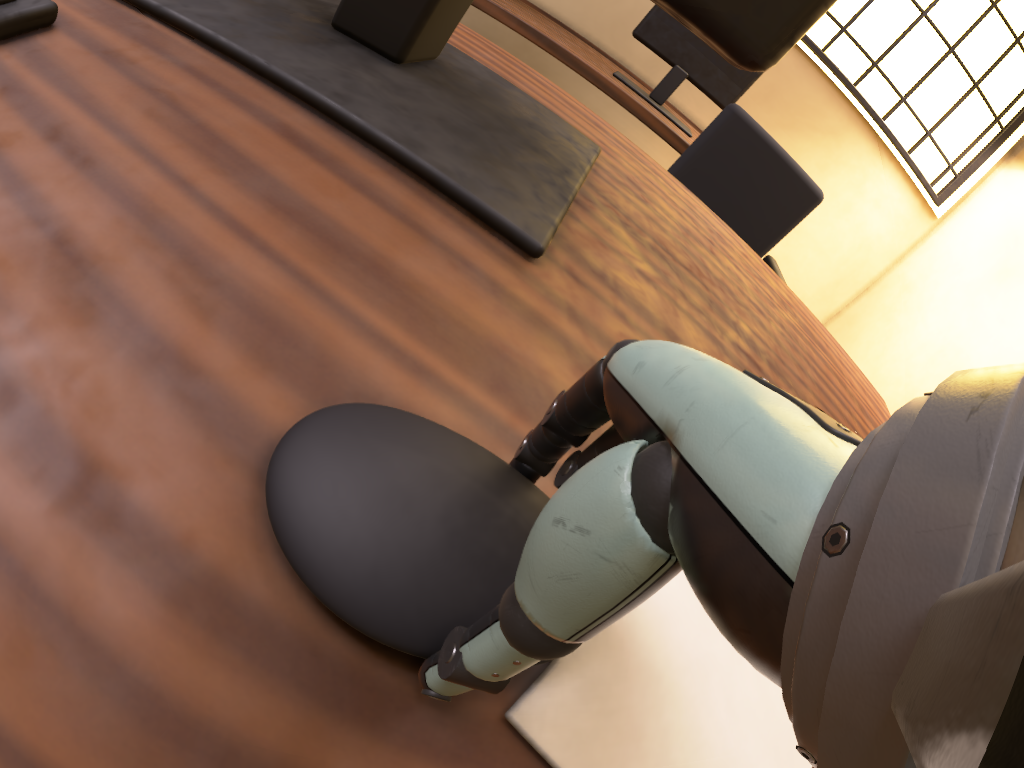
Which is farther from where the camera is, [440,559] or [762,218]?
[762,218]

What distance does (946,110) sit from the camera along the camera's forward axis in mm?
1638

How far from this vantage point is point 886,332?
212.1cm

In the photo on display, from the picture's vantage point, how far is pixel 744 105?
2.086 metres

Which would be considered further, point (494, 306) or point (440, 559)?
point (494, 306)

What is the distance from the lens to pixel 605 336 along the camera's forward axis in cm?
34.8

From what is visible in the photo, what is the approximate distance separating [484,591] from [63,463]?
150 mm

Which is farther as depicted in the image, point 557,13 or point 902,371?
point 557,13

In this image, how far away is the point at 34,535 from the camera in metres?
0.099

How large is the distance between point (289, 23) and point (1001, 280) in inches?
107.41

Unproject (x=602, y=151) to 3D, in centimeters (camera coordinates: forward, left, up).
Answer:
(67.1, -13.2, 34.0)

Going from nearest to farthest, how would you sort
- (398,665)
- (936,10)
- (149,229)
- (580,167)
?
(398,665)
(149,229)
(580,167)
(936,10)

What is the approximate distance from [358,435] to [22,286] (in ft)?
0.527

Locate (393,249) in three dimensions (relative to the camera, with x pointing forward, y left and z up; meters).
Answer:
(0.273, 0.068, 0.077)

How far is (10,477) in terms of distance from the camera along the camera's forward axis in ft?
0.332

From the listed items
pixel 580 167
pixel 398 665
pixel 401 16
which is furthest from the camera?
pixel 580 167

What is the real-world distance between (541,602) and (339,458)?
9.2 cm

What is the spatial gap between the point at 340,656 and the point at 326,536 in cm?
4.2

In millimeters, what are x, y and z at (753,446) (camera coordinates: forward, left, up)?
(69, -37, -9)

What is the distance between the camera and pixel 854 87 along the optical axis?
177.3 centimetres

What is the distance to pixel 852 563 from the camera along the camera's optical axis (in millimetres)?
42

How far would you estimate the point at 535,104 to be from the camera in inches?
22.94

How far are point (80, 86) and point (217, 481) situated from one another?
0.958 ft
